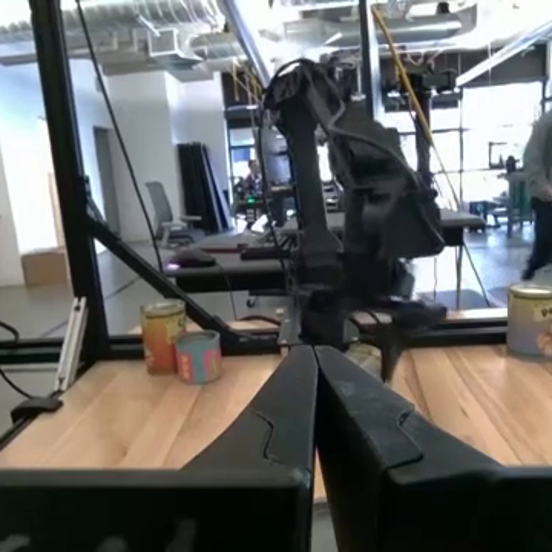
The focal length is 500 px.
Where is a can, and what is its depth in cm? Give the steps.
Pixel: (535, 298)
Endpoints: (532, 357), (535, 284)
Size in pixels = sqrt((535 - 532)**2 + (357 - 284)**2) = 73 px
True size ~ 10.2 cm
Depth = focal length * true size / size in pixels = 500 * 10.2 / 73 = 69.9 cm
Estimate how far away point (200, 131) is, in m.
5.236
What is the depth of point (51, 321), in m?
4.093
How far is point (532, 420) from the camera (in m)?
0.534
